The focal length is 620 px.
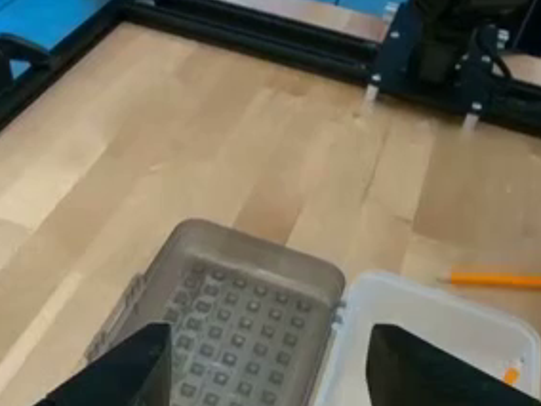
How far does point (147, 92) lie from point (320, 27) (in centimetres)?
25.1

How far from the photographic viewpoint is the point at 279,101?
68.3 centimetres

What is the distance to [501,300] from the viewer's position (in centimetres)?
51.2

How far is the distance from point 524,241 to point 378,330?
20.17 inches

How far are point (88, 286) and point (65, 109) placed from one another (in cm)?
23.7

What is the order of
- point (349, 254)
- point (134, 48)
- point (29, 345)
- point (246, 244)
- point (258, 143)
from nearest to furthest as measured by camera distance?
point (29, 345)
point (246, 244)
point (349, 254)
point (258, 143)
point (134, 48)

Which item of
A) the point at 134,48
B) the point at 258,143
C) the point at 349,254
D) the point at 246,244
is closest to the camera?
the point at 246,244

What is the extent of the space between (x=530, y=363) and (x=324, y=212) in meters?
0.210

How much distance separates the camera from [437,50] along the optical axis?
0.674 m

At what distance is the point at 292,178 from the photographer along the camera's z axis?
1.935ft

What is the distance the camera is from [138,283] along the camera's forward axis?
42.9 centimetres

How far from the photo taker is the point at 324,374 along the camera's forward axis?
16.40 inches

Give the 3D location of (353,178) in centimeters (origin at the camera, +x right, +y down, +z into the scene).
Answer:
(7.7, -2.3, 60.4)

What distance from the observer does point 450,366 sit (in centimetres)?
8.6

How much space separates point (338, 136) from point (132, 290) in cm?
31.0

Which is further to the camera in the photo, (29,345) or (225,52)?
(225,52)

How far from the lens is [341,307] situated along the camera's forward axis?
1.490ft

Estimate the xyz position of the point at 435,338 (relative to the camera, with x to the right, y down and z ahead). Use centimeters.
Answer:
(12.1, 10.1, 46.2)

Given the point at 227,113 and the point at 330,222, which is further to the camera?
the point at 227,113

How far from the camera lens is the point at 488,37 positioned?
73.3cm

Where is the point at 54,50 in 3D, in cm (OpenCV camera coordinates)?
(-23.4, -16.4, 65.9)

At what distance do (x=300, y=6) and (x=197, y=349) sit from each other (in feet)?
1.860

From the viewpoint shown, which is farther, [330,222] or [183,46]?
[183,46]
